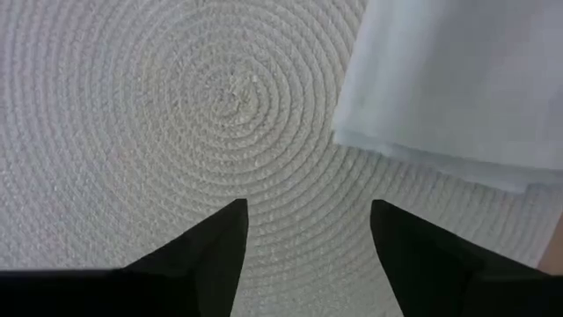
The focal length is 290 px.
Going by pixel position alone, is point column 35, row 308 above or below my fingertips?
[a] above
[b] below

b

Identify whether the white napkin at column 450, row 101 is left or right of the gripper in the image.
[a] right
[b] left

a

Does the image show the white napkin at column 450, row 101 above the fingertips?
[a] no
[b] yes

b

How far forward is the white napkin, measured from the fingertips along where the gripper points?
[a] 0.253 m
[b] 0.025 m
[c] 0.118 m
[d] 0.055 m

d

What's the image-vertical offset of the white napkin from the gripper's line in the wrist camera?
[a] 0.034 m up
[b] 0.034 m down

a

